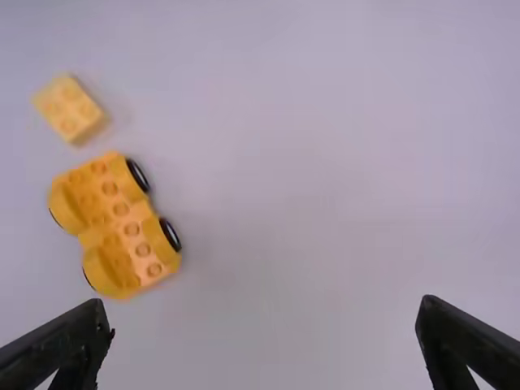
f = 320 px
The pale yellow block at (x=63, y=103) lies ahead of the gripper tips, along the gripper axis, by 151 mm.
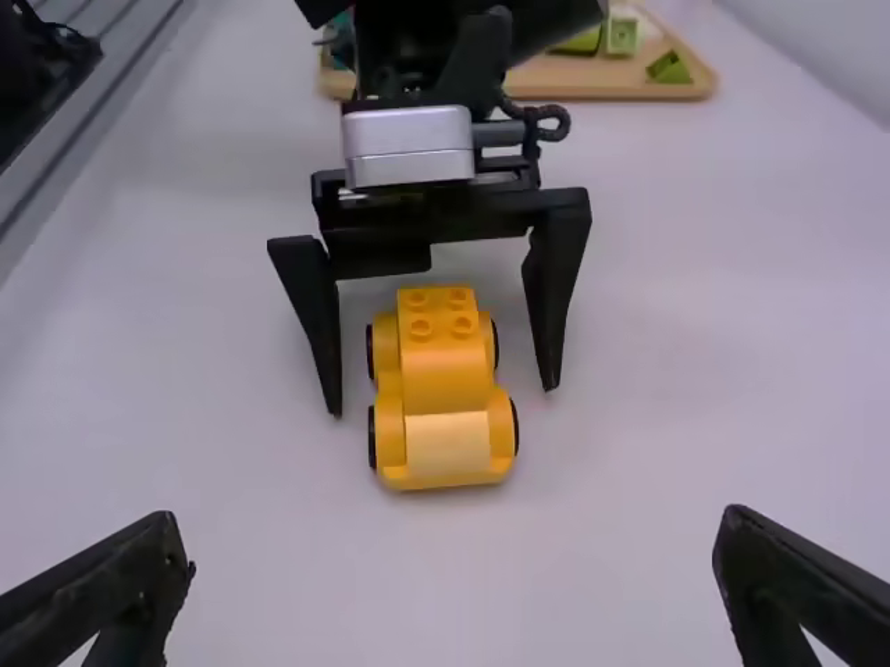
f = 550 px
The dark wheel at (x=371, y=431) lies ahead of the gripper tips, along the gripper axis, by 109 mm.
